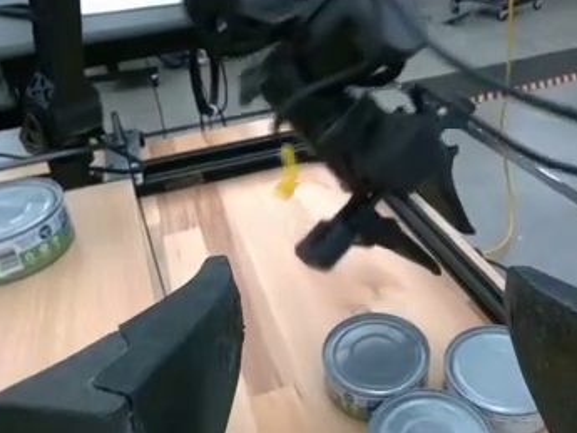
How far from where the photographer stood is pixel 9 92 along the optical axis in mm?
1003

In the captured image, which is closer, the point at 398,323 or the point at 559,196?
the point at 398,323

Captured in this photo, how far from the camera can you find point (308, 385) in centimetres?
45.1

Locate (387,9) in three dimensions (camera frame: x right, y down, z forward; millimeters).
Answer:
(63, -132, 336)

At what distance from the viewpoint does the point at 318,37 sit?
357 millimetres

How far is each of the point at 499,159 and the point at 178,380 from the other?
2682 millimetres

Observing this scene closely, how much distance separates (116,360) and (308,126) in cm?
34.6

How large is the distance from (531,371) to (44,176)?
0.79m

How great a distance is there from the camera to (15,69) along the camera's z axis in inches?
37.57

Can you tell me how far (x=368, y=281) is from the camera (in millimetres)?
554

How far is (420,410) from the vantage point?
384mm

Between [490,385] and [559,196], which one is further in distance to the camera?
[559,196]

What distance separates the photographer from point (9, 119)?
992 mm

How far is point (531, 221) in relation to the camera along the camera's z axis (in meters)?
2.08

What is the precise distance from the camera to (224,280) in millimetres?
98

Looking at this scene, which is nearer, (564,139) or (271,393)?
(271,393)

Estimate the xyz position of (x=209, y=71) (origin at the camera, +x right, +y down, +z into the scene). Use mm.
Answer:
(-234, -440, 1642)

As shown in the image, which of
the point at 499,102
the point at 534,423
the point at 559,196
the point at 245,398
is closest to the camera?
the point at 534,423

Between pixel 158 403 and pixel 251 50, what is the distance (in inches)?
14.31

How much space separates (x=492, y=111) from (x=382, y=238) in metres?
2.88

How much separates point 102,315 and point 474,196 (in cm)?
215.6

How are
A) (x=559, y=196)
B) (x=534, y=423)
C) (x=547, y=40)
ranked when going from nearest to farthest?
(x=534, y=423), (x=559, y=196), (x=547, y=40)

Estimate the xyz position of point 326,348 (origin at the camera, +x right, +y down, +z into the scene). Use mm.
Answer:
(32, 107, 446)
